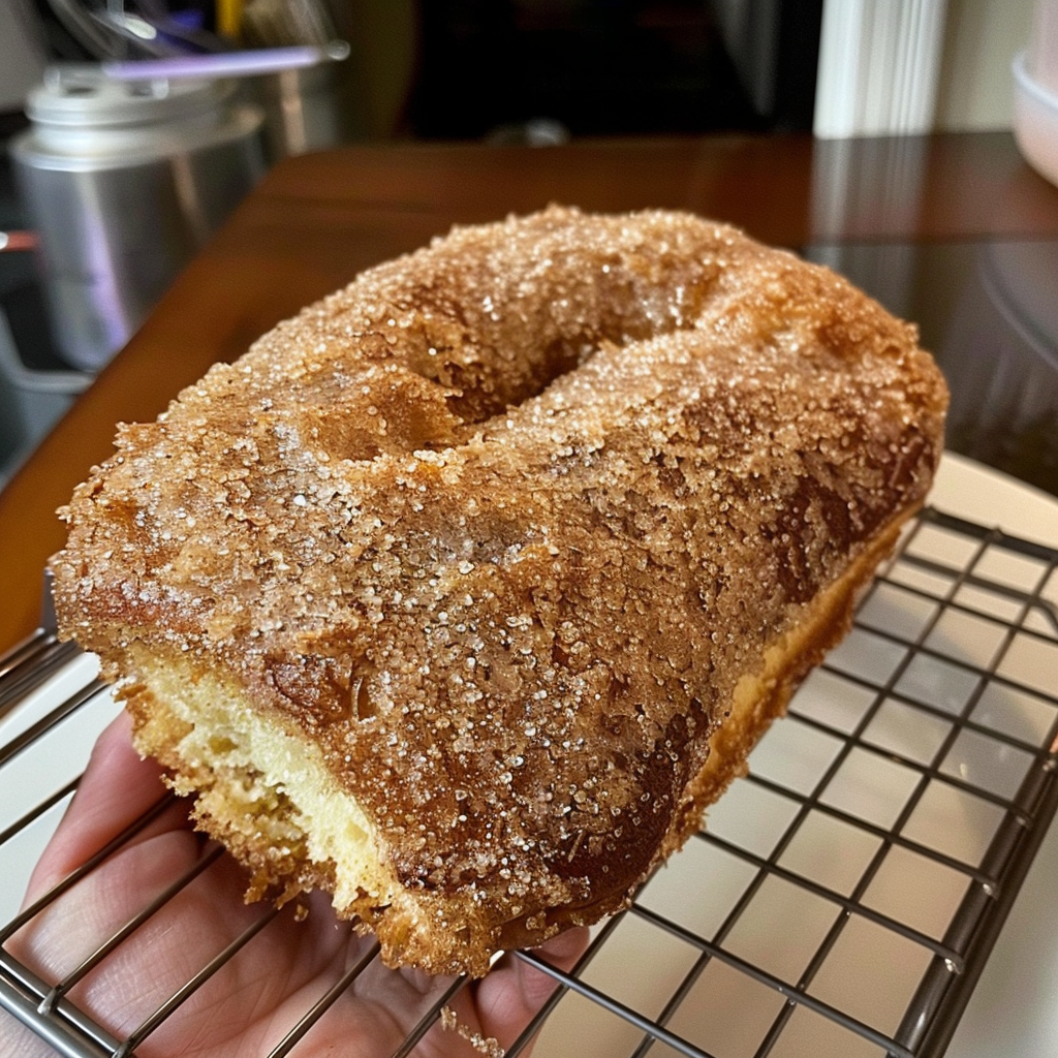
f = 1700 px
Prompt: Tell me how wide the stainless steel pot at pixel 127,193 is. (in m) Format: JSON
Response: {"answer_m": 0.200}

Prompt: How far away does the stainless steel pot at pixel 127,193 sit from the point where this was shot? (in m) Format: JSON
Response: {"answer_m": 1.156}

